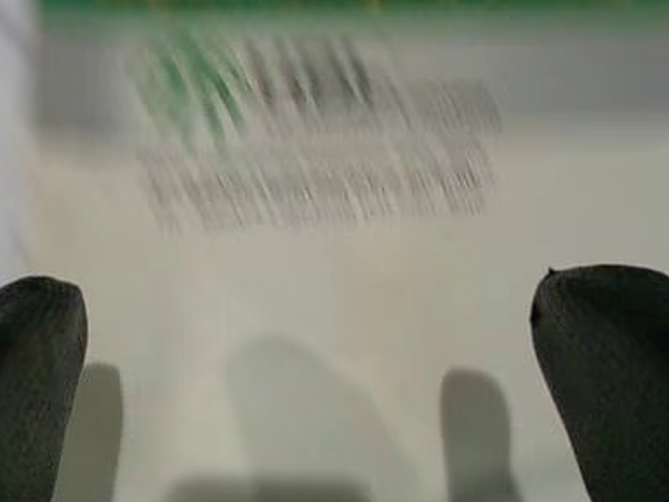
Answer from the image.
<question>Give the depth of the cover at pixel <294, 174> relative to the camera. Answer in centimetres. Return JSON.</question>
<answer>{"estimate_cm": 15.9}</answer>
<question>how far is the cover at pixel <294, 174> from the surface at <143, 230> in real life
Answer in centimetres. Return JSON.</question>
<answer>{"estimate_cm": 3.6}</answer>
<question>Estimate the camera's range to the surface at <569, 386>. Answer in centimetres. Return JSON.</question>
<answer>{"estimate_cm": 9.6}</answer>
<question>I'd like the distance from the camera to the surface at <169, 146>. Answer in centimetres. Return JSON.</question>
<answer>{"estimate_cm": 15.6}</answer>
